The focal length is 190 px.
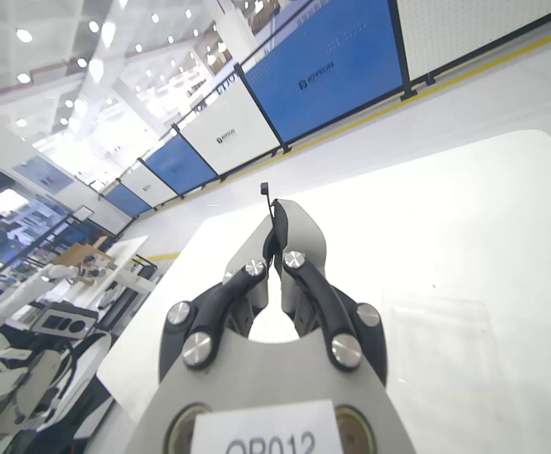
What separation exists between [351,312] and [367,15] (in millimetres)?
2033

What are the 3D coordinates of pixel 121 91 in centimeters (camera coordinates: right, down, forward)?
(-339.6, -246.4, 387.8)

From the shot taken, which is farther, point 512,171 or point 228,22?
point 228,22

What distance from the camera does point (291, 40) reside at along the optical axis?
1567mm

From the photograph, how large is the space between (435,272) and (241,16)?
5199mm

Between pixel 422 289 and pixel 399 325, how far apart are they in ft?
0.19

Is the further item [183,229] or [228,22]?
[228,22]

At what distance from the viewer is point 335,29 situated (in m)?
1.46

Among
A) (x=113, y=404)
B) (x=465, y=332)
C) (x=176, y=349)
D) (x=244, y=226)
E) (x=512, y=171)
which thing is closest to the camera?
(x=176, y=349)

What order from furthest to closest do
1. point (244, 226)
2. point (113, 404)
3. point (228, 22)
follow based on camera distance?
1. point (228, 22)
2. point (113, 404)
3. point (244, 226)

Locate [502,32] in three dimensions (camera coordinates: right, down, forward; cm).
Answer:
(147.3, -125.0, 130.9)

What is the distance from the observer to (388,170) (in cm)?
46.1

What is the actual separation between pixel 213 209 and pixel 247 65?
1.58 metres

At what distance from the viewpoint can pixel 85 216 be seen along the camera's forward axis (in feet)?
10.35

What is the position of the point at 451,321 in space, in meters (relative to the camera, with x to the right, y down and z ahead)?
(0.192, 0.128, 0.227)

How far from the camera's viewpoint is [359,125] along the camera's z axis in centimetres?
187.0

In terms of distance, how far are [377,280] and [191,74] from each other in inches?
214.45

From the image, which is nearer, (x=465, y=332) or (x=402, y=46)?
(x=465, y=332)

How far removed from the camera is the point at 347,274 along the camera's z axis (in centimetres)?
33.9

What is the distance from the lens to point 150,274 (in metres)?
2.06

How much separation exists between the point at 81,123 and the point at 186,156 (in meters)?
3.27

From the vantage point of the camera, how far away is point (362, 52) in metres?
1.53

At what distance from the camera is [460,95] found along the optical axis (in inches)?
56.06
